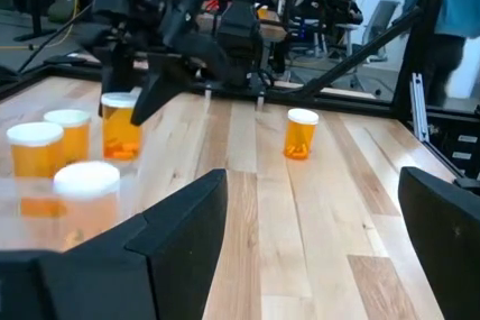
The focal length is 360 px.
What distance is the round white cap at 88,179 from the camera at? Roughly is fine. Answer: approx. 28 cm
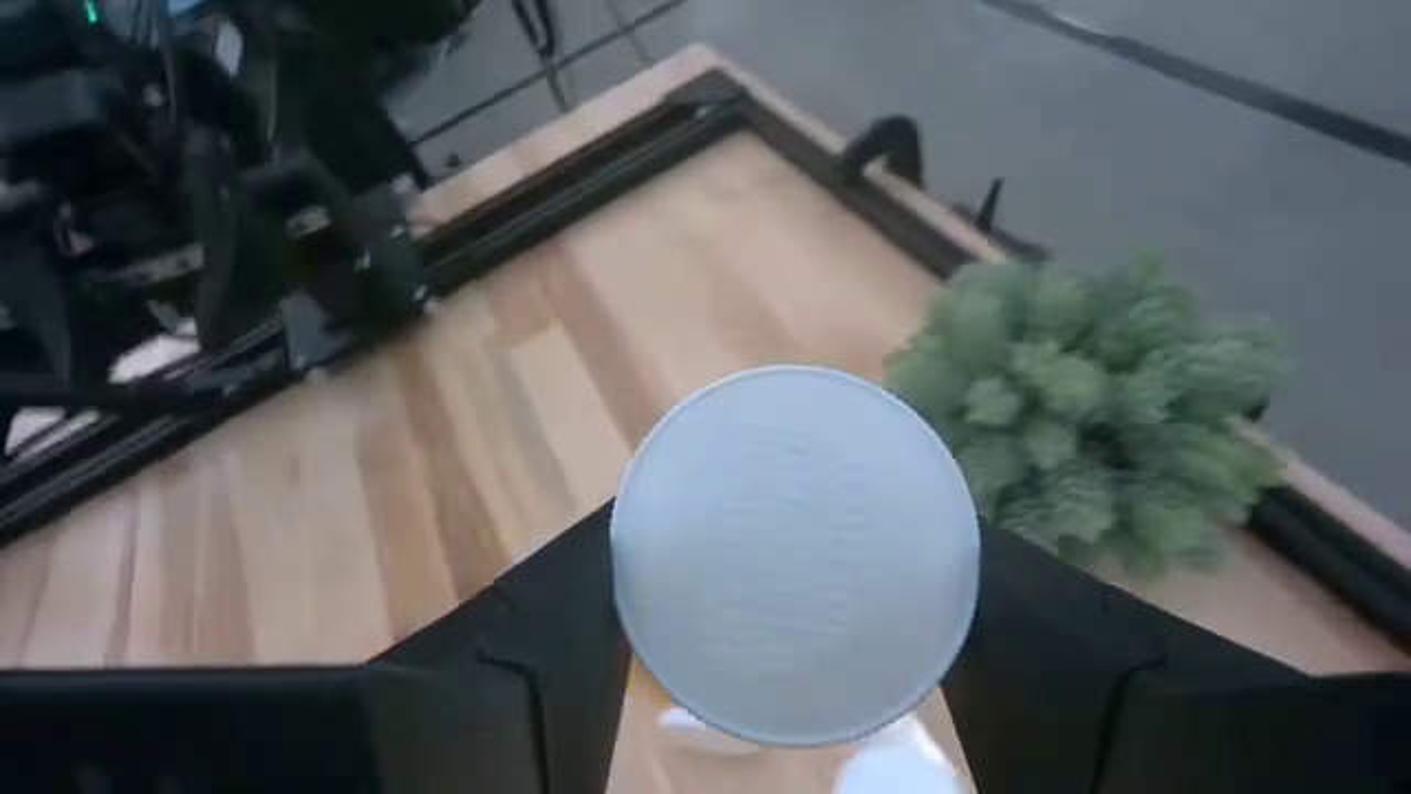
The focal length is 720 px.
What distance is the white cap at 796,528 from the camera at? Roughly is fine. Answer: approx. 8 cm
